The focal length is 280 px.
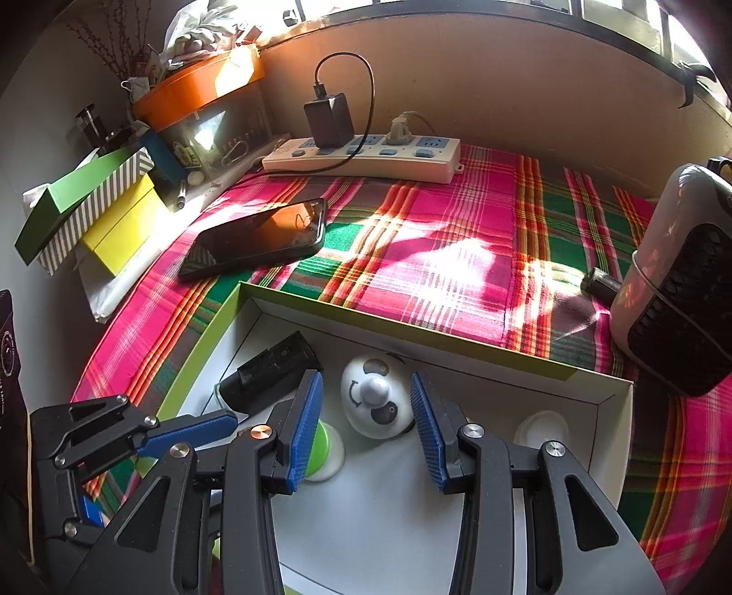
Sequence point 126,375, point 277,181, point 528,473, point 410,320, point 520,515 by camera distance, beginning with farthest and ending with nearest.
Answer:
point 277,181 → point 126,375 → point 410,320 → point 520,515 → point 528,473

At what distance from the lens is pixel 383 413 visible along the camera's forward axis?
127mm

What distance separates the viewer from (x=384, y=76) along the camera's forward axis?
0.32 metres

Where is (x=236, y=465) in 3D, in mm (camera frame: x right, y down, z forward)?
(-34, 43, 62)

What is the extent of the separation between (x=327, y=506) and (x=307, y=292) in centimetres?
14.5

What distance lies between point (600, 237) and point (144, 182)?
590 mm

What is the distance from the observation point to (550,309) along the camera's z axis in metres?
0.16

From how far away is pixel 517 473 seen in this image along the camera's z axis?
0.06m

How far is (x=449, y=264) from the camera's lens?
0.20 m

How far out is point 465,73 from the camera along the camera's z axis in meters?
0.26

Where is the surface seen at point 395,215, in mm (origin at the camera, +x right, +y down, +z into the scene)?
(28, -82, 243)

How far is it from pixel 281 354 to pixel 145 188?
397mm

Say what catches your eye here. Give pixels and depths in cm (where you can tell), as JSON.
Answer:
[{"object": "small white lid", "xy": [542, 428], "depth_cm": 10.5}, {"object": "small heater", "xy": [677, 293]}, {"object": "phone", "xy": [256, 243], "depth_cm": 24.0}, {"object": "power strip", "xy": [362, 158], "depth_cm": 27.8}]

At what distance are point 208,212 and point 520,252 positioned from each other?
373 mm

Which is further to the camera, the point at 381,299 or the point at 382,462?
the point at 381,299

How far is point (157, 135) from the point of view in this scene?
351mm

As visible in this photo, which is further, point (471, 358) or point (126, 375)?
point (126, 375)

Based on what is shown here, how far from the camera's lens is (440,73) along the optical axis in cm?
27.8
